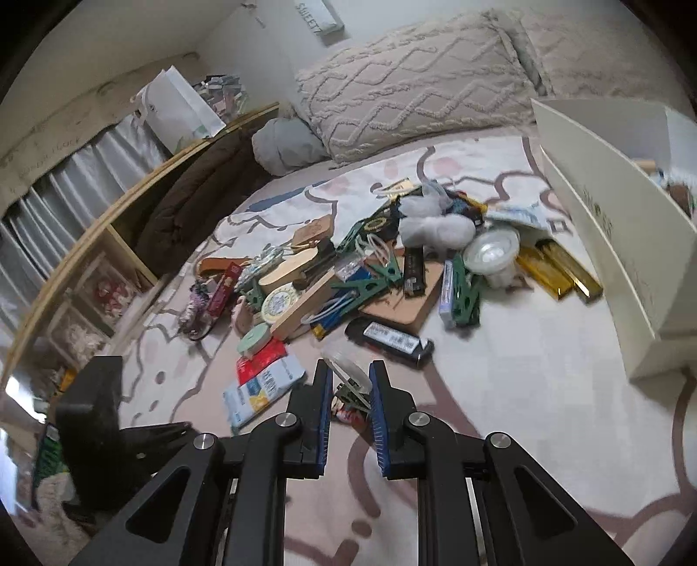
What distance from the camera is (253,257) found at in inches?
19.49

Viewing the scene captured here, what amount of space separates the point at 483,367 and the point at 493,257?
0.281ft

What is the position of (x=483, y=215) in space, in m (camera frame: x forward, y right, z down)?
(0.218, 0.121, -0.077)

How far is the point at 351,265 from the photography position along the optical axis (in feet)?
0.897

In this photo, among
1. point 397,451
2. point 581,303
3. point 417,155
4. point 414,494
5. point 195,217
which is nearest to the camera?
point 397,451

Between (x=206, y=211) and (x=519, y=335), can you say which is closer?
(x=519, y=335)

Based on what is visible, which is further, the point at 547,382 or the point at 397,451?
the point at 547,382

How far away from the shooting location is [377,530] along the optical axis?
4.53 inches

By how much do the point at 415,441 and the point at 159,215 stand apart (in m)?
0.827

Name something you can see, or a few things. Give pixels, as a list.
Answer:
- white open box (610, 244)
- wooden shelf (87, 261)

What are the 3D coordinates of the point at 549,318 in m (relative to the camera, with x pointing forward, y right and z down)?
(0.159, 0.147, 0.014)

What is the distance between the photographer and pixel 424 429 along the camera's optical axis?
0.235 feet

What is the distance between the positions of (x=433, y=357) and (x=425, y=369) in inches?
0.43

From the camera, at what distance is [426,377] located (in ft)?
0.595

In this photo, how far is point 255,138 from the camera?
80.2cm

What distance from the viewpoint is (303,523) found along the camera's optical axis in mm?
132

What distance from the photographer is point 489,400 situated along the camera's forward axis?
0.146m

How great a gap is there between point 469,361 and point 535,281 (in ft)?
0.301
